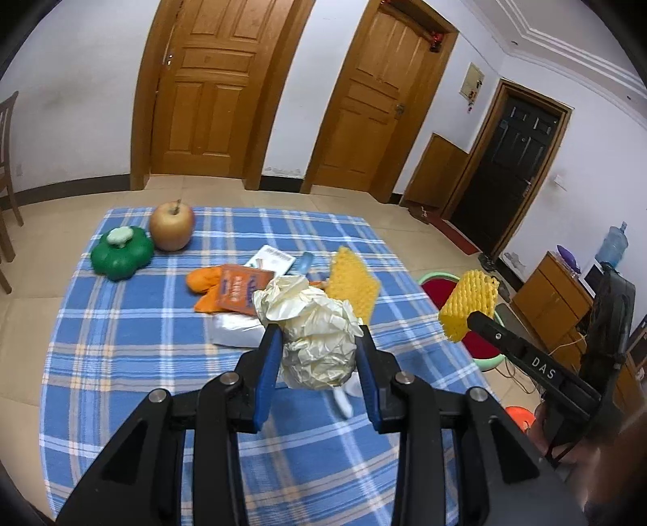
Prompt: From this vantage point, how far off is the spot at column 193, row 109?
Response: 53.7 in.

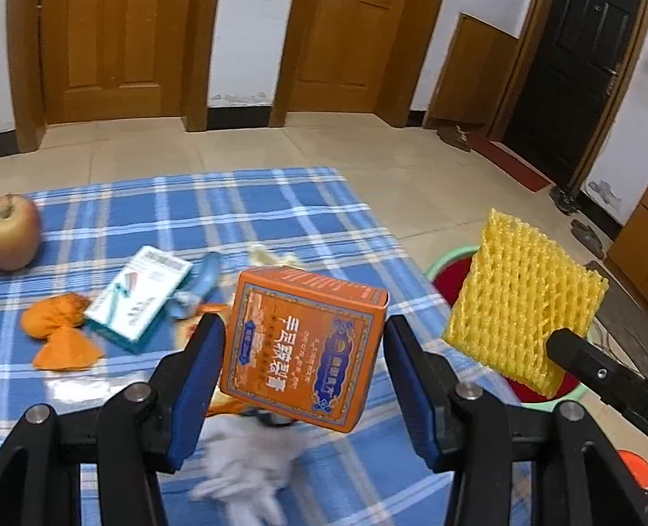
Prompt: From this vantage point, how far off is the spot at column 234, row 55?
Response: 58.4 in.

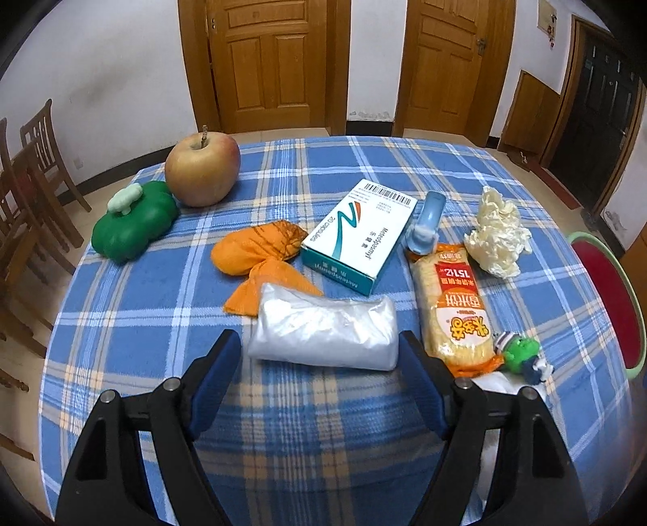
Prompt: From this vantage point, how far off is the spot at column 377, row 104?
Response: 55.0 in.

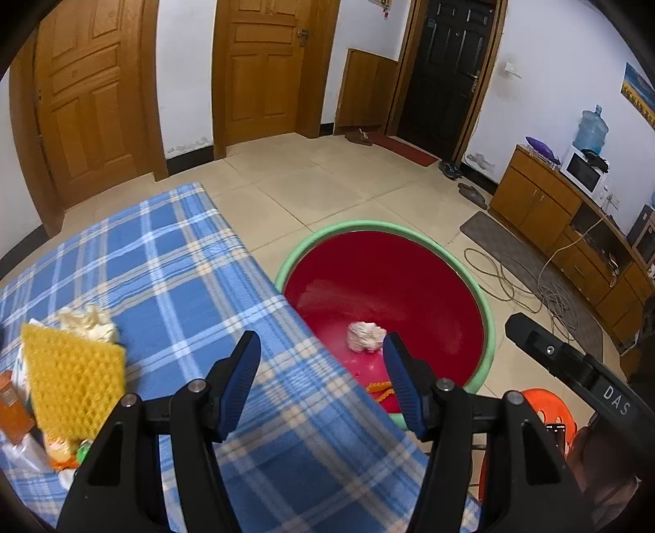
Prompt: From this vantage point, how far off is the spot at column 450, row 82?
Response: 67.9 in.

